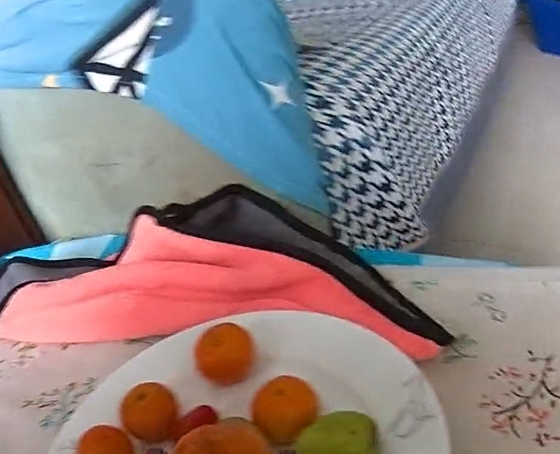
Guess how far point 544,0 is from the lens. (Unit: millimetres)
1424
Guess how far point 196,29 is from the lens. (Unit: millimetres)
347
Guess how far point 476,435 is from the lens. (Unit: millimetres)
237
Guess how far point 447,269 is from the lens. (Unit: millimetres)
343
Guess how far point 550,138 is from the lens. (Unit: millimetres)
1126
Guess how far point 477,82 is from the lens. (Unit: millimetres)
964
